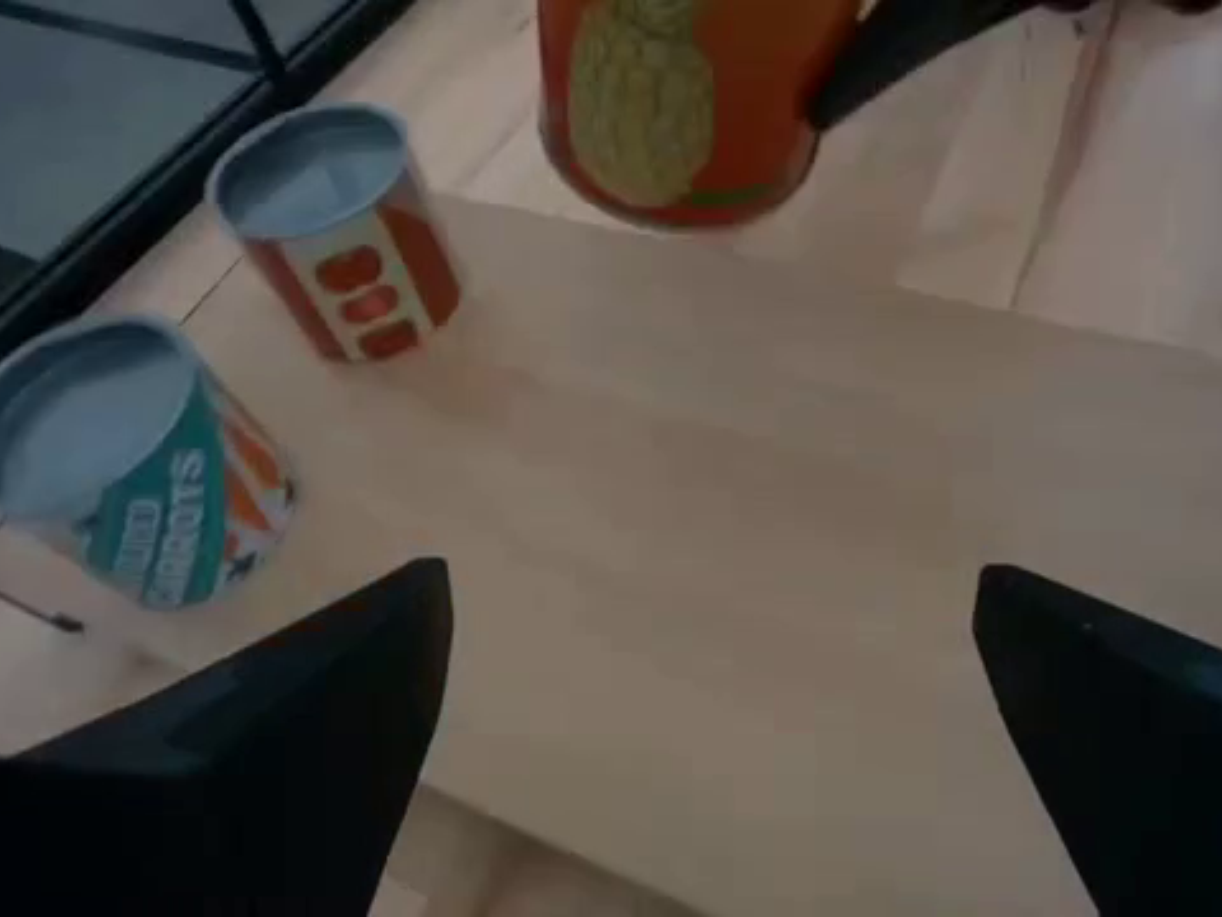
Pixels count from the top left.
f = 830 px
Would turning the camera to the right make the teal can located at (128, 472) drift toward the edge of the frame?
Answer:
Yes
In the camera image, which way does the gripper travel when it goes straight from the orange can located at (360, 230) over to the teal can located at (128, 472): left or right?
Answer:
Left
